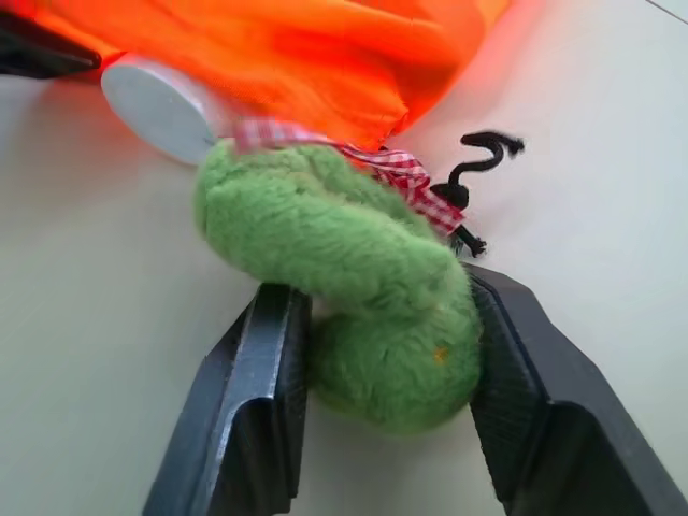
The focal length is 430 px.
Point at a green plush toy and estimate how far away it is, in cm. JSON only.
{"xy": [290, 214], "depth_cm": 6.9}
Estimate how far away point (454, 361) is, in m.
0.071
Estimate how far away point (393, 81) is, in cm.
12.3
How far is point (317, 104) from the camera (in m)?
0.117
